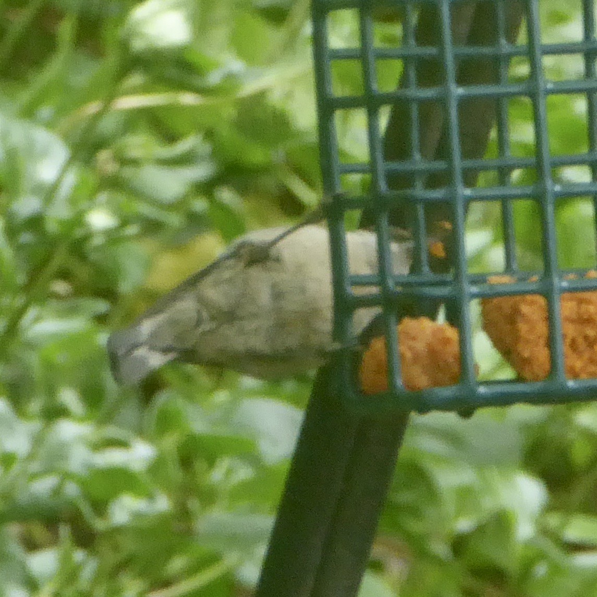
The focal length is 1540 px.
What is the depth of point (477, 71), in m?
0.476
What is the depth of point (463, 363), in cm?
43.5
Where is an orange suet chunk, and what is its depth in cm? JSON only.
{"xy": [415, 357], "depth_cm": 44.7}
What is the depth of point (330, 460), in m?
0.473
